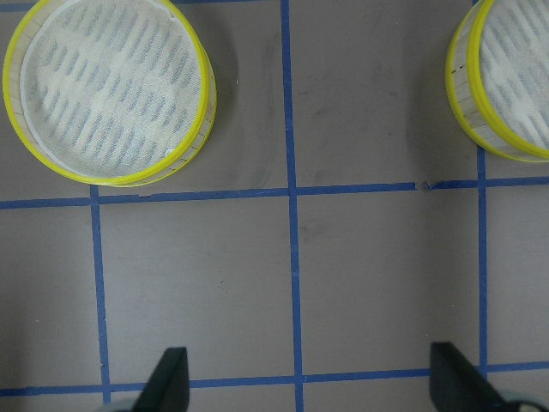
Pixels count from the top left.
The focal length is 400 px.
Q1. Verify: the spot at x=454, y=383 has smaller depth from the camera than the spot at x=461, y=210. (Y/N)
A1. Y

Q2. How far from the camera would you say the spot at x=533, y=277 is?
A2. 501 mm

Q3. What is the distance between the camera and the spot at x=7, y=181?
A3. 483 mm

